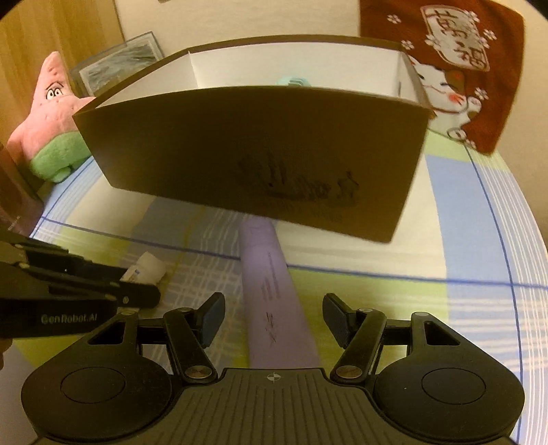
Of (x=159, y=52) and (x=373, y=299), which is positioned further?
(x=159, y=52)

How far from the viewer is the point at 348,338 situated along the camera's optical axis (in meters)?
0.09

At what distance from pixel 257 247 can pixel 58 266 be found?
15.7 cm

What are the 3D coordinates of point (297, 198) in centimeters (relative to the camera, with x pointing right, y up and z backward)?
(1.9, 2.8, -19.0)

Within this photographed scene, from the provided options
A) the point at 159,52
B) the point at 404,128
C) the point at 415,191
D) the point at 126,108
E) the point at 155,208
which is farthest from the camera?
the point at 159,52

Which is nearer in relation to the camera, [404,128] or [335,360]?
[404,128]

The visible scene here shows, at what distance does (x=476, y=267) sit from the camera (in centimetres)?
16.6

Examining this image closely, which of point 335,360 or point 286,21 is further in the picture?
point 286,21

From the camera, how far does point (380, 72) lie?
0.27 m

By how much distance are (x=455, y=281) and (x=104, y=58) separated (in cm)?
70.6

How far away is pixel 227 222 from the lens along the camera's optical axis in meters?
0.23

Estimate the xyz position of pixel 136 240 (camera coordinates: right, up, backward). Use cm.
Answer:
(-13.6, -0.3, -23.1)

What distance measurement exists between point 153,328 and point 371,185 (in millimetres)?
145

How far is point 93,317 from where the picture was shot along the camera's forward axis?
100 millimetres

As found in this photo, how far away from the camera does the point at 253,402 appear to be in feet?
0.16

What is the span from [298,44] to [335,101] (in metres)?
0.26

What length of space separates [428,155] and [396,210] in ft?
0.54

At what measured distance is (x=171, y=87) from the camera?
33.7 cm

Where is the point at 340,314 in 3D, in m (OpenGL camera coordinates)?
(0.029, -0.033, -0.103)

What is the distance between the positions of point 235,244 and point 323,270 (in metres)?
0.08

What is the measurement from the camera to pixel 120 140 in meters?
0.20

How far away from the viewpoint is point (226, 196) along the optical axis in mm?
221

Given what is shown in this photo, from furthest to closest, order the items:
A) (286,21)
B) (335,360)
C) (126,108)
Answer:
1. (286,21)
2. (126,108)
3. (335,360)
